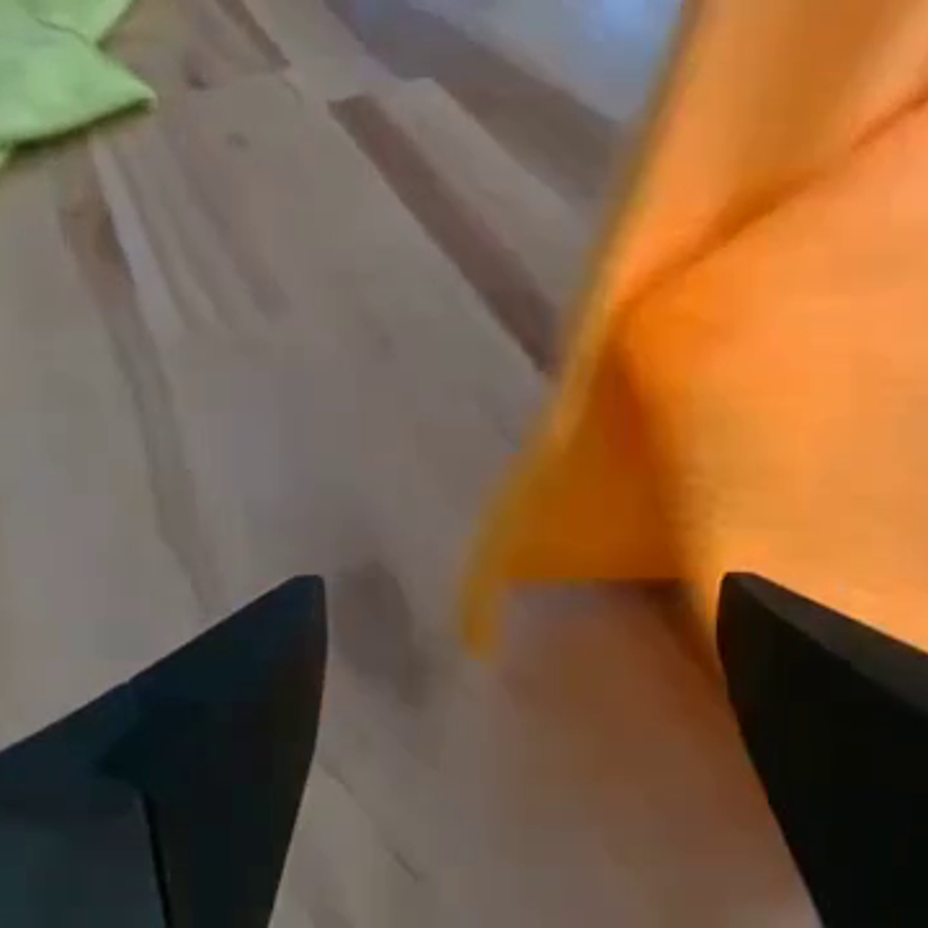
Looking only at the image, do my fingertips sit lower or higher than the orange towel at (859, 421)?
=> lower
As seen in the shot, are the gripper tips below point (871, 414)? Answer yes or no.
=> yes
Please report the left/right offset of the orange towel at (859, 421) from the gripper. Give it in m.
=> right 0.06 m
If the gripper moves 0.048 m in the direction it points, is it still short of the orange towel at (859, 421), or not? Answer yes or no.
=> no
